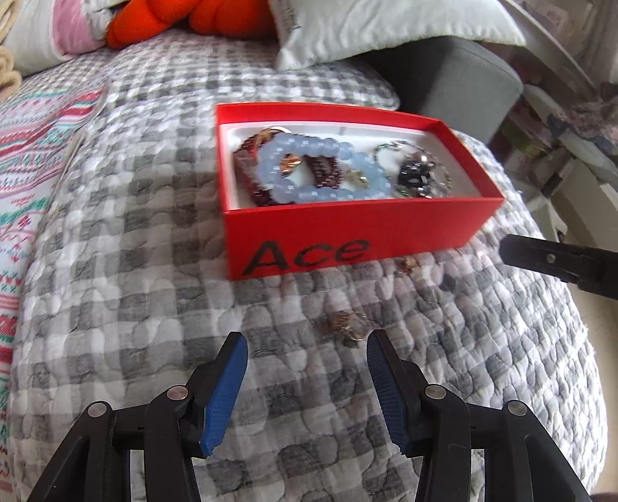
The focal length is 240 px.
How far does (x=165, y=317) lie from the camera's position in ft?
0.431

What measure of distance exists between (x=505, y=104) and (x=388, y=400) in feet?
1.644

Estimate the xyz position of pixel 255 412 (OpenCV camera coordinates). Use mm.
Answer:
(-25, 71, 116)

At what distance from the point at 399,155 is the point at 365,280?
95 mm

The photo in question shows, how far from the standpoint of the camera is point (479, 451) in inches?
4.65

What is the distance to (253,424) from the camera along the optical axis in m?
0.113

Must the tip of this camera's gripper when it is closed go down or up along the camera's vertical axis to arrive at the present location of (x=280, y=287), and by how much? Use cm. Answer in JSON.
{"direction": "up", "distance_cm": 1.9}

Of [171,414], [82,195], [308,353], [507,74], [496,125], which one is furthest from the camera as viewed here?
[496,125]

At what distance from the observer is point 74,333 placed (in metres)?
0.112

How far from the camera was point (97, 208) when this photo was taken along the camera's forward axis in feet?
0.511

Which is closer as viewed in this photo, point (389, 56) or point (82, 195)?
point (82, 195)

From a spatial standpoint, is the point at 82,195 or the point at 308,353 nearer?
the point at 308,353

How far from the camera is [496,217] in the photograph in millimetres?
244

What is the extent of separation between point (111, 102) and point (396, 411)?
0.419 m

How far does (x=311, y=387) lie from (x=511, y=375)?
0.467 feet

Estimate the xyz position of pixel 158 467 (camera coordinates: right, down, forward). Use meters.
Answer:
(-0.034, 0.047, 0.045)

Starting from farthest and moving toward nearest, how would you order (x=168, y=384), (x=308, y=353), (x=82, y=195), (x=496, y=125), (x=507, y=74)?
(x=496, y=125), (x=507, y=74), (x=82, y=195), (x=308, y=353), (x=168, y=384)

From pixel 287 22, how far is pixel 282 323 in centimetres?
41.1

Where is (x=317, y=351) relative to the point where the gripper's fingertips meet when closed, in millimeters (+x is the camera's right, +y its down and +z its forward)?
(4, 12, 10)

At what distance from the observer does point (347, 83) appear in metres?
0.360

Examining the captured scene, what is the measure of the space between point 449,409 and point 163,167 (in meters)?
0.224

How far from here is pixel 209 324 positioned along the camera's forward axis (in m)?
0.136

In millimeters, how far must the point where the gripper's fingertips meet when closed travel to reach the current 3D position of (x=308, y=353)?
16

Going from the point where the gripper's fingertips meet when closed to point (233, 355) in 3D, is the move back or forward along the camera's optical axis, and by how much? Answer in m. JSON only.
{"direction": "back", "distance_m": 0.030}

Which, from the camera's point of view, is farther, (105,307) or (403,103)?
(403,103)

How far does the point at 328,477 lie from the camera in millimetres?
104

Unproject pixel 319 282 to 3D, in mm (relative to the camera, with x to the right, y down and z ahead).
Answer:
(6, 13, 164)
